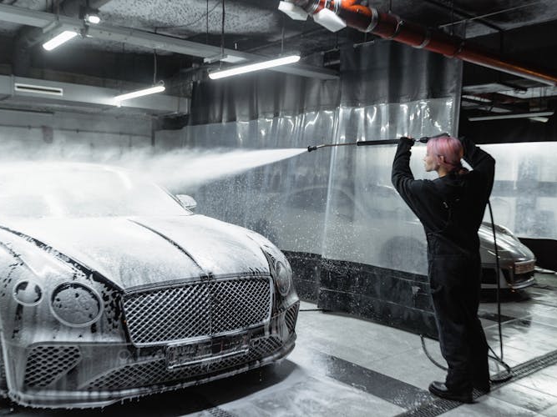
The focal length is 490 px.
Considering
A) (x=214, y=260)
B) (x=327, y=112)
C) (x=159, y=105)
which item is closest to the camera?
(x=214, y=260)

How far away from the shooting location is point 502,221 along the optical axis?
1038 cm

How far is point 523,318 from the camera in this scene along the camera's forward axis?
6.06 m

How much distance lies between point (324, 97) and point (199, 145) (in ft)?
9.82

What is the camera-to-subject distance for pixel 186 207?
4623 mm

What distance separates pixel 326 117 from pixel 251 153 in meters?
1.56

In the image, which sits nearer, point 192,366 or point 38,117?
point 192,366

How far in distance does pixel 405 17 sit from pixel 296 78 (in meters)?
1.70

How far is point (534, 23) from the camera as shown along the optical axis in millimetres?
5913

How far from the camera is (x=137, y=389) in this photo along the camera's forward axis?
2.77 metres

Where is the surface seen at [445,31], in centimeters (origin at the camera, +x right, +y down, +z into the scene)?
(173, -184, 516)

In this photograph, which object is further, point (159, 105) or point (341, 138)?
point (159, 105)

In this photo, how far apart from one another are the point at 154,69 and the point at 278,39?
3.07 meters

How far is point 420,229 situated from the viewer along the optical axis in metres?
5.04

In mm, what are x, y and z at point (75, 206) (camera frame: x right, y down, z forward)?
(-1631, -17, 3929)

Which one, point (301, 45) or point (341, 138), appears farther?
point (301, 45)

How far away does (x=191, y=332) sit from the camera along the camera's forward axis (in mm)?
2941

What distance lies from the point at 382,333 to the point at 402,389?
4.76 feet

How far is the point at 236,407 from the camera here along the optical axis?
3170 mm

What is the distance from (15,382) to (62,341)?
354 millimetres

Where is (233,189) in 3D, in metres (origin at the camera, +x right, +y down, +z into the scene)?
(-0.70, -0.29, 7.69)

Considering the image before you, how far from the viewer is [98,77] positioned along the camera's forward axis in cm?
1016

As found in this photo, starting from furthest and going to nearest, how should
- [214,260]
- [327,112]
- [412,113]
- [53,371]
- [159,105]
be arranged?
[159,105] > [327,112] > [412,113] > [214,260] > [53,371]
